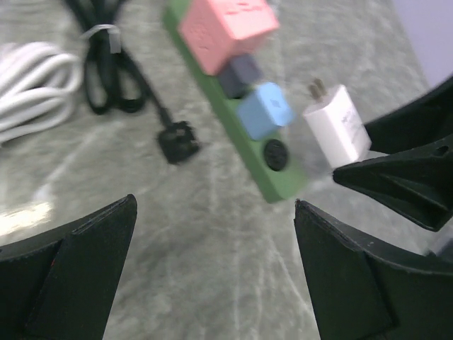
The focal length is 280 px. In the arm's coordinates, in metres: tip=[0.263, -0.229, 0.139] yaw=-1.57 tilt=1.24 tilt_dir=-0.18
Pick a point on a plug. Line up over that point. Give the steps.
Plug: pixel (178, 143)
Spot straight below the gripper: (155, 227)
Error right in the image ≈ 0.008 m
Error up in the image ≈ 0.077 m
Image right, in the arm's axes = (cos(yaw), sin(yaw)) = (cos(-1.57), sin(-1.57)) = (0.001, -1.000)
Image up, in the arm's axes = (-sin(yaw), cos(yaw)) = (1.000, 0.001)
Move = error right * image right + error up * image up = 0.008 * (0.001, -1.000) + 0.077 * (1.000, 0.001) = (0.077, -0.008) m
New position = tip + move = (0.263, -0.229) + (0.077, -0.008) = (0.340, -0.237) m
Length of the move = sqrt(0.077^2 + (-0.008)^2) = 0.077 m
Lined up before moving (within 0.02 m)? 0.077 >= 0.02, so no
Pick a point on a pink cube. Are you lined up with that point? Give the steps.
Pink cube: pixel (219, 30)
Spot straight below the gripper: (155, 227)
Error right in the image ≈ 0.017 m
Error up in the image ≈ 0.162 m
Image right, in the arm's axes = (cos(yaw), sin(yaw)) = (cos(-1.57), sin(-1.57)) = (0.001, -1.000)
Image up, in the arm's axes = (-sin(yaw), cos(yaw)) = (1.000, 0.001)
Move = error right * image right + error up * image up = 0.017 * (0.001, -1.000) + 0.162 * (1.000, 0.001) = (0.162, -0.017) m
New position = tip + move = (0.263, -0.229) + (0.162, -0.017) = (0.425, -0.246) m
Length of the move = sqrt(0.162^2 + (-0.017)^2) = 0.163 m
Lined up (within 0.02 m)? 0.163 >= 0.02, so no
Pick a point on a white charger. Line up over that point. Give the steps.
White charger: pixel (333, 118)
Spot straight below the gripper: (155, 227)
Error right in the image ≈ 0.089 m
Error up in the image ≈ 0.073 m
Image right, in the arm's axes = (cos(yaw), sin(yaw)) = (cos(-1.57), sin(-1.57)) = (0.001, -1.000)
Image up, in the arm's axes = (-sin(yaw), cos(yaw)) = (1.000, 0.001)
Move = error right * image right + error up * image up = 0.089 * (0.001, -1.000) + 0.073 * (1.000, 0.001) = (0.073, -0.089) m
New position = tip + move = (0.263, -0.229) + (0.073, -0.089) = (0.336, -0.318) m
Length of the move = sqrt(0.073^2 + (-0.089)^2) = 0.115 m
Lined up before moving (within 0.02 m)? 0.115 >= 0.02, so no
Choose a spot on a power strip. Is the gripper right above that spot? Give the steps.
Power strip: pixel (277, 173)
Spot straight below the gripper: (155, 227)
Error right in the image ≈ 0.118 m
Error up in the image ≈ 0.063 m
Image right, in the arm's axes = (cos(yaw), sin(yaw)) = (cos(-1.57), sin(-1.57)) = (0.001, -1.000)
Image up, in the arm's axes = (-sin(yaw), cos(yaw)) = (1.000, 0.001)
Move = error right * image right + error up * image up = 0.118 * (0.001, -1.000) + 0.063 * (1.000, 0.001) = (0.063, -0.118) m
New position = tip + move = (0.263, -0.229) + (0.063, -0.118) = (0.326, -0.347) m
Length of the move = sqrt(0.063^2 + (-0.118)^2) = 0.134 m
Lined up (within 0.02 m)? 0.134 >= 0.02, so no
